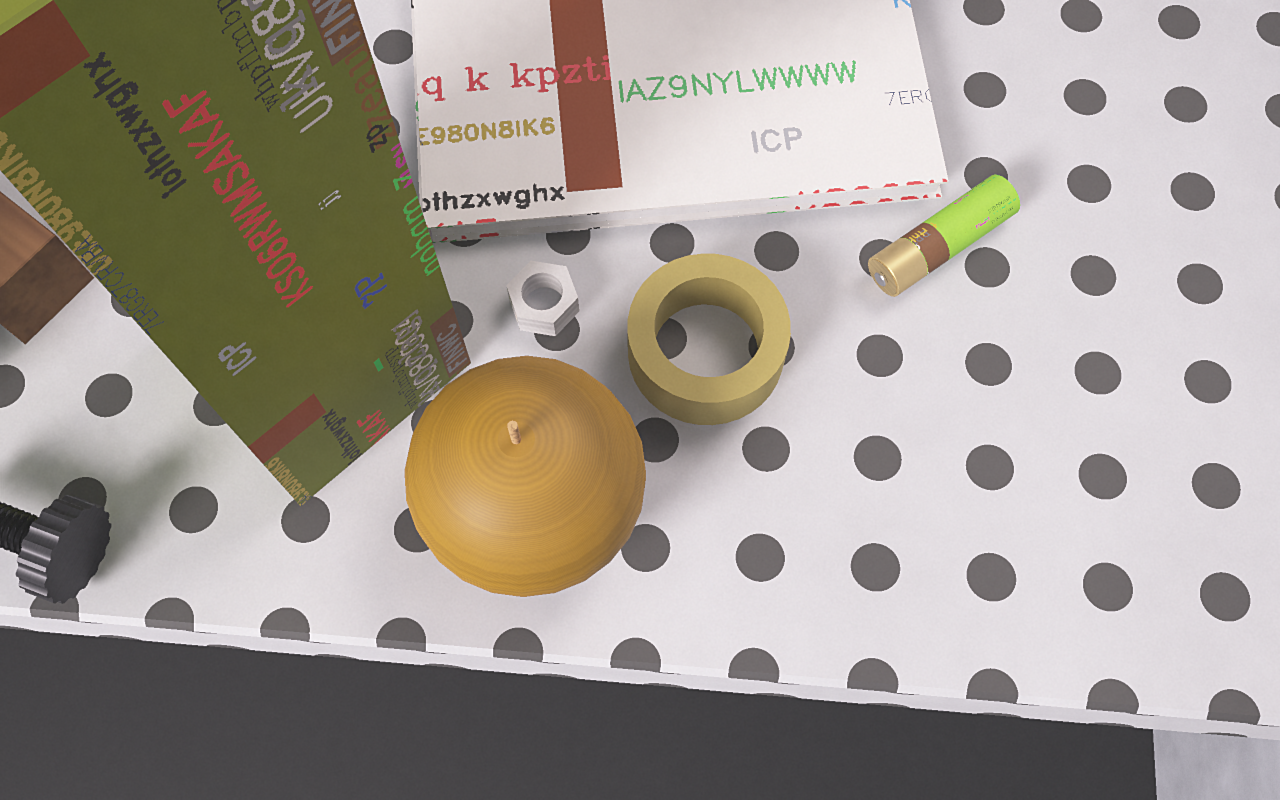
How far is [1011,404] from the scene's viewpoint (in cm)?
38.1

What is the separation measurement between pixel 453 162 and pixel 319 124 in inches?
6.10

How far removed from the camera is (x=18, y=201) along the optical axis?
0.41 metres

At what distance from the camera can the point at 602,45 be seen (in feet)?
1.36

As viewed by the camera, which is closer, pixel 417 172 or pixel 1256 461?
pixel 1256 461

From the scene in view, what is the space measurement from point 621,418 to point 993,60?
0.20 meters

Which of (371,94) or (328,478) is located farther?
(328,478)

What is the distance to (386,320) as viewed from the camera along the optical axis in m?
0.32

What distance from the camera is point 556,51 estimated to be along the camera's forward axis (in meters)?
0.41

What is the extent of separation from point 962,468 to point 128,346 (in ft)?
0.84

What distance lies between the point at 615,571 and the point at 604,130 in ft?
0.46

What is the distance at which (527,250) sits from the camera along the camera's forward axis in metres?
0.40

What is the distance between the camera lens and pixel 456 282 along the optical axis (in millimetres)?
396

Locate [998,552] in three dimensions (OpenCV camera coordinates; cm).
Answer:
(10.3, 4.4, 36.5)

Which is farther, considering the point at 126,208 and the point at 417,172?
the point at 417,172

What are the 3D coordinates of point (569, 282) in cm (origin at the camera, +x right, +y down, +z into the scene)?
(-2.1, -3.6, 38.4)

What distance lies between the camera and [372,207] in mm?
281
